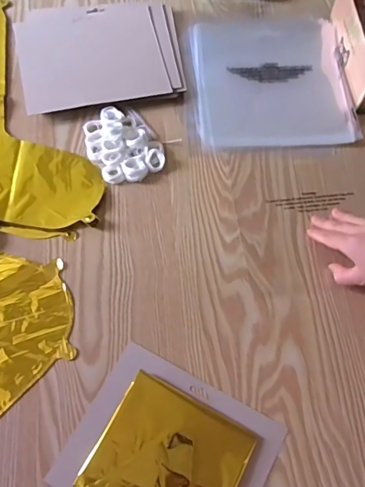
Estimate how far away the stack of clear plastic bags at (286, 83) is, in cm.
61.3
